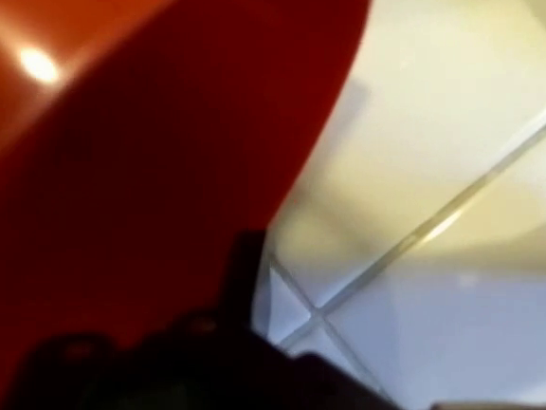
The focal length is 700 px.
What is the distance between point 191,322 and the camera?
118 millimetres

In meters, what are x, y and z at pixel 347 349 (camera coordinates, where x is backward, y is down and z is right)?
(-0.175, 0.036, 0.019)

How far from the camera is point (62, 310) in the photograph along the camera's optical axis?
18.2 cm

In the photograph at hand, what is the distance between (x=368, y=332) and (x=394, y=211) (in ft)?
0.10

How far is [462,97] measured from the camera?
167 mm

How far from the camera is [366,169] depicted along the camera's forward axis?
0.558ft

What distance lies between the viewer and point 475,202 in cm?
16.9

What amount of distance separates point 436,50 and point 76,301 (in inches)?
4.33

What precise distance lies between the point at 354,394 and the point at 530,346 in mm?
97

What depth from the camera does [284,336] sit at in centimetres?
17.5

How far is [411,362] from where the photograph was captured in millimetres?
174

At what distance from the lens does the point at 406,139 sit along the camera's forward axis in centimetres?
16.9

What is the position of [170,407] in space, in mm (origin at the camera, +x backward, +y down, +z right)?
(-117, 33, -17)

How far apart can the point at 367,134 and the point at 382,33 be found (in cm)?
2.5

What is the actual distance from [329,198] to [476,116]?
0.04m

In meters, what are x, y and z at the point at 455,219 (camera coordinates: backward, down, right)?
(-0.170, 0.004, 0.045)

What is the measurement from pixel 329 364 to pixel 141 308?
93 millimetres

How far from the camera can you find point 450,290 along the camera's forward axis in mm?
172
